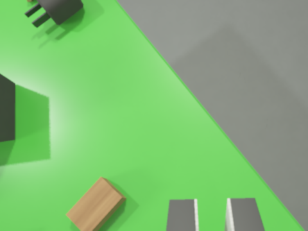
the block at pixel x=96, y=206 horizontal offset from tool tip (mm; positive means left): 76
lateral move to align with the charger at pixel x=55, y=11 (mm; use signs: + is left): 122
